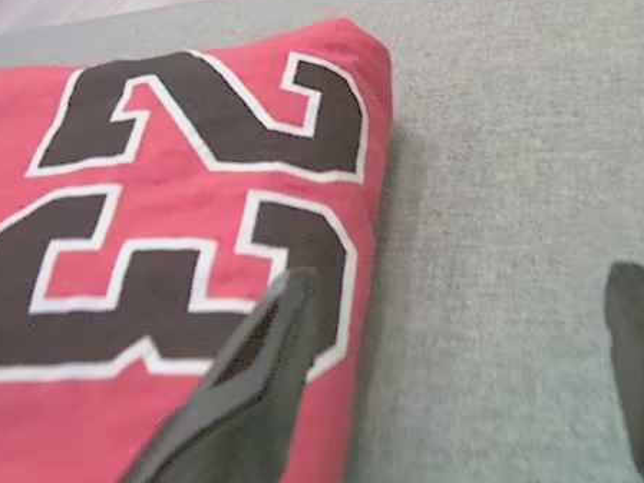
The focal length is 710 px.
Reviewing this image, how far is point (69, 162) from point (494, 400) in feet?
0.352

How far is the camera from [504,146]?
19.1cm

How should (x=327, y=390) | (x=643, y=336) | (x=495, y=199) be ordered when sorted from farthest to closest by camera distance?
(x=495, y=199)
(x=327, y=390)
(x=643, y=336)

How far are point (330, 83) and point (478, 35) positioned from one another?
0.299ft

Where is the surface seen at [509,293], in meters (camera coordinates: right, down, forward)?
(0.042, 0.012, 0.155)

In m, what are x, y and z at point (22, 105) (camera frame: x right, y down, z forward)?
(-0.075, -0.035, 0.194)

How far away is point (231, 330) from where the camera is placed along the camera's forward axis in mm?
136

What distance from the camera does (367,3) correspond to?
0.296 meters

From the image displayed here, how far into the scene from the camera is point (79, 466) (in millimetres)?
130

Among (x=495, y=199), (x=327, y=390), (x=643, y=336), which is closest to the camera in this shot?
(x=643, y=336)

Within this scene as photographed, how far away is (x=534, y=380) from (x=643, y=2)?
160mm

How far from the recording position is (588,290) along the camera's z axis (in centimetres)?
14.8

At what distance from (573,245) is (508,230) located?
17 mm

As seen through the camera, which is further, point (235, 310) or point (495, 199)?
point (495, 199)

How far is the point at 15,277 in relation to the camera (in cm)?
15.5

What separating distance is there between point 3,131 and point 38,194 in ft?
0.111

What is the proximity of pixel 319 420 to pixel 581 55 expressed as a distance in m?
0.148

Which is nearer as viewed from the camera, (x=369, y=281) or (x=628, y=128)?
(x=369, y=281)

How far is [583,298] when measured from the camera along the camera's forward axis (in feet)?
0.482

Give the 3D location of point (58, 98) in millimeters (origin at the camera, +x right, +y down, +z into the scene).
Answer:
(-64, -36, 189)

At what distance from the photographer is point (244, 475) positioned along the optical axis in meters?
0.081

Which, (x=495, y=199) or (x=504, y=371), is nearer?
(x=504, y=371)

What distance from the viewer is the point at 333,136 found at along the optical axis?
0.168 metres
